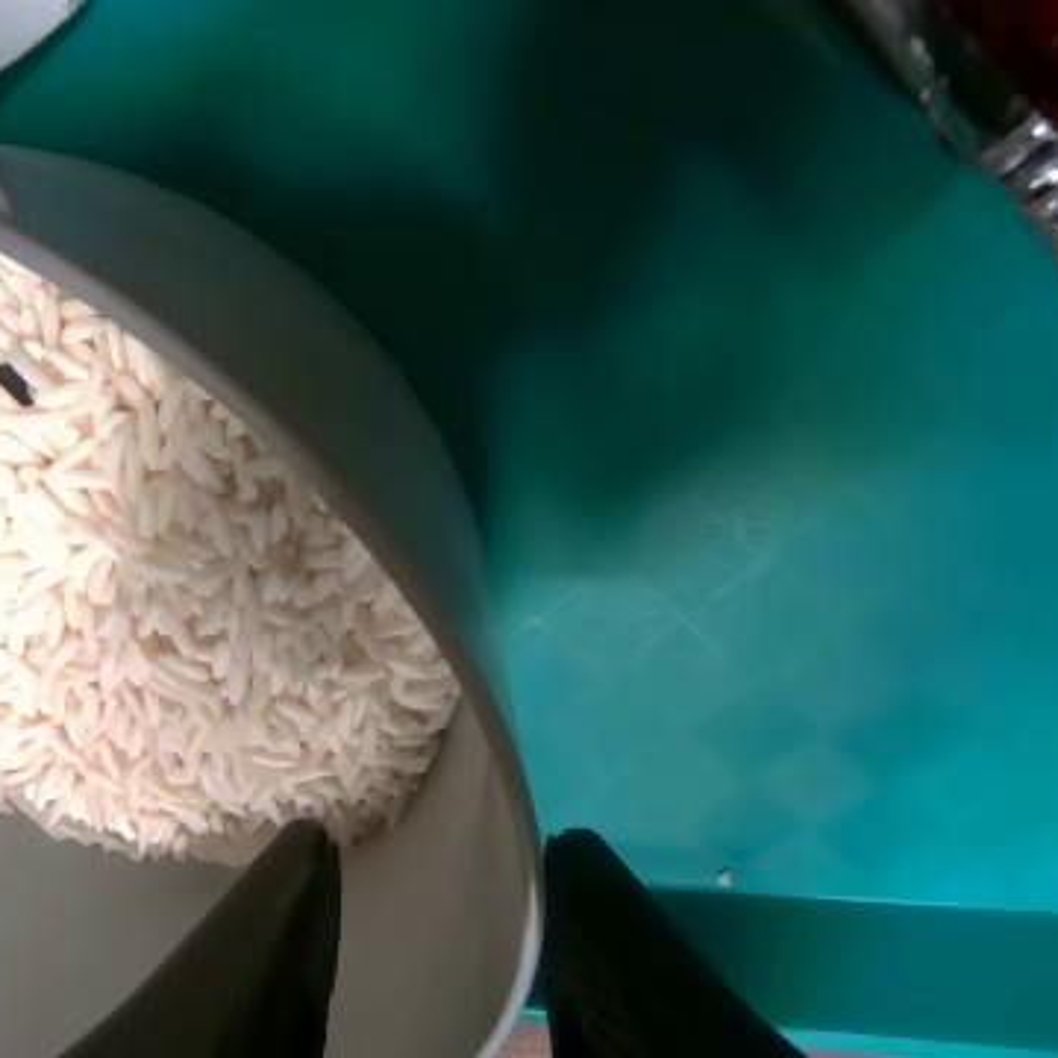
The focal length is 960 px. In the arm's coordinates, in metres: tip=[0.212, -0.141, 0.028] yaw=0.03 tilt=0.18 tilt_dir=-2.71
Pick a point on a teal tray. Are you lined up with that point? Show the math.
Teal tray: at (815, 430)
Where the gripper would land: (464, 739)
Offset right in the image ≈ 0.034 m
Offset up in the image ≈ 0.036 m
Image right, in the arm's axes = (cos(yaw), sin(yaw)) = (cos(0.03), sin(0.03)) = (1.000, 0.030)
Image up, in the arm's axes = (-sin(yaw), cos(yaw)) = (-0.030, 1.000)
Move = offset right × image right + offset up × image up = 0.034 × (1.000, 0.030) + 0.036 × (-0.030, 1.000) = (0.033, 0.037) m
Goal = tip + move = (0.212, -0.141) + (0.033, 0.037) = (0.245, -0.104) m
Length of the move = √(0.033² + 0.037²) = 0.050 m
Lined up (within 0.02 m)? 0.050 ≥ 0.02, so no
